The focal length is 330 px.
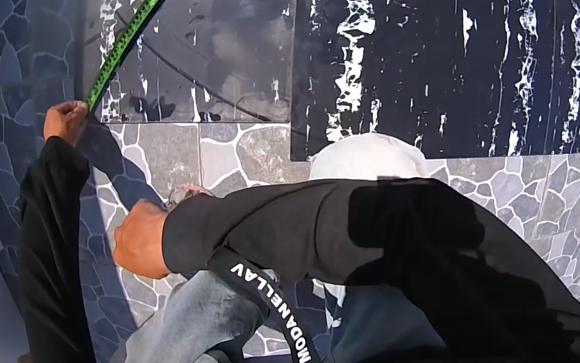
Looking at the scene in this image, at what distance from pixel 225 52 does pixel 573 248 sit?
112.4 cm

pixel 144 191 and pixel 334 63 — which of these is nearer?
pixel 334 63

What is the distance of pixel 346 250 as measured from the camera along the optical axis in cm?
26.2

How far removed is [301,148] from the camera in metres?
0.580

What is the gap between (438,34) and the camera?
0.517 m

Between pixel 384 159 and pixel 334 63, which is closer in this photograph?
pixel 384 159

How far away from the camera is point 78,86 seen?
1.698 feet

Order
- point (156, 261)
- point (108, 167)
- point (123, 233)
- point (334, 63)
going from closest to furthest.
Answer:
1. point (156, 261)
2. point (123, 233)
3. point (334, 63)
4. point (108, 167)

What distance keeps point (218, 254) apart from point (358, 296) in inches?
6.76

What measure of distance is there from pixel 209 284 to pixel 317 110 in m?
0.334

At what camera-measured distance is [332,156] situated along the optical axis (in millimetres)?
345

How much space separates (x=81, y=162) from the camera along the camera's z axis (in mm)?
432

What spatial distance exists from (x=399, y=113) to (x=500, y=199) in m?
0.350

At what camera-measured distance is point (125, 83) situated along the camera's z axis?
20.61 inches

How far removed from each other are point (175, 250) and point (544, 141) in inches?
30.91

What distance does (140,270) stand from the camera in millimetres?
319

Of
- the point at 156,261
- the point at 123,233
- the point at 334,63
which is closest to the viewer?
the point at 156,261

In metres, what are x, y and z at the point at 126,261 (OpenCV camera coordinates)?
(-0.184, 0.093, 0.327)

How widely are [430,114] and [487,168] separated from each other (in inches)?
7.88

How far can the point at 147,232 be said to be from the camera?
31.3 cm

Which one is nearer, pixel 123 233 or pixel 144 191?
pixel 123 233

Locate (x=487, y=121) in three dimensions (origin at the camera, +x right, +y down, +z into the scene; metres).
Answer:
(0.402, -0.117, 0.580)

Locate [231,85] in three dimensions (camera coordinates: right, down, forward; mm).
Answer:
(-103, -159, 538)
